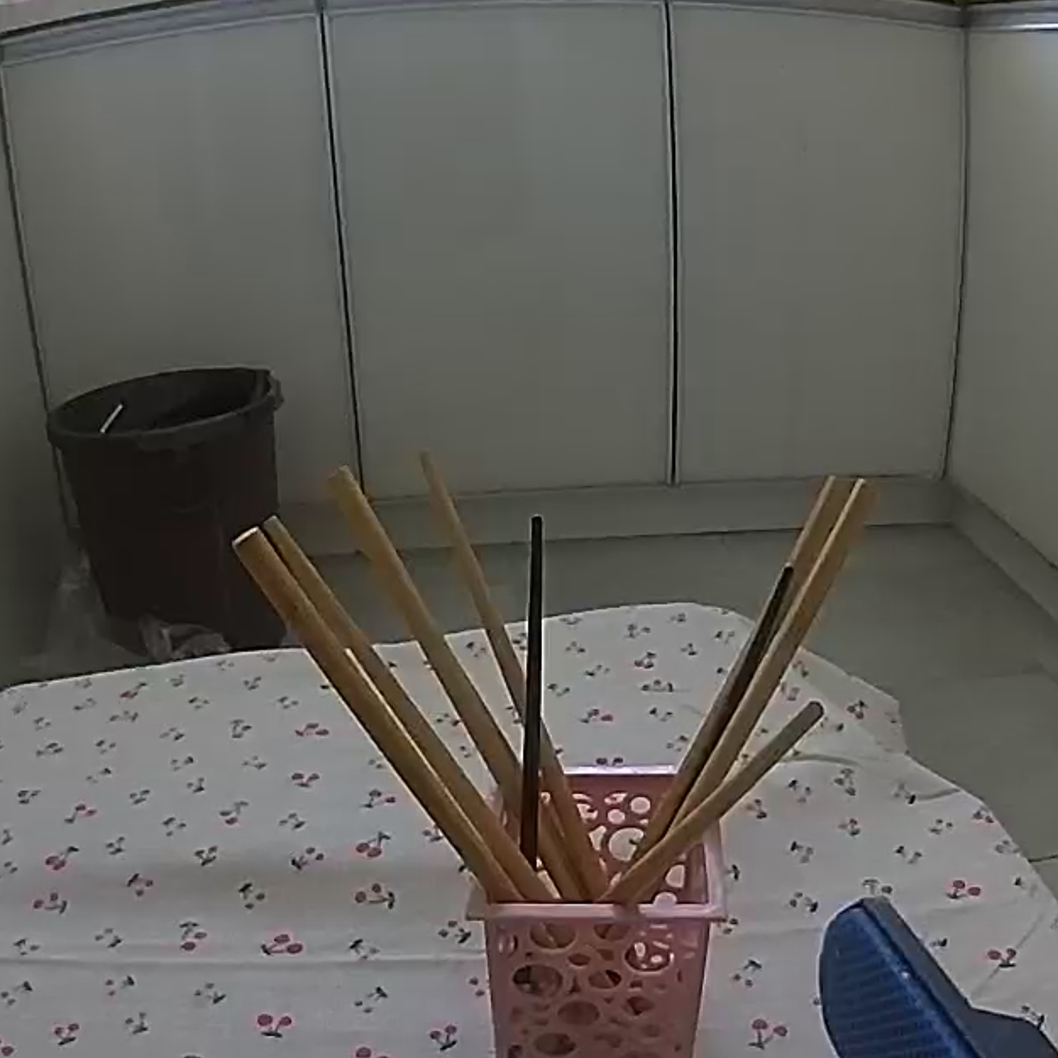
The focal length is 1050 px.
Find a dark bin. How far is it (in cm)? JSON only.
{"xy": [171, 462], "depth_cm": 101.4}
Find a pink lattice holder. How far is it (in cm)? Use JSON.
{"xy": [595, 989], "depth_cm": 31.2}
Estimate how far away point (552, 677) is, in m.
0.59
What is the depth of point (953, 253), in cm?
116.1
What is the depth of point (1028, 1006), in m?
0.35
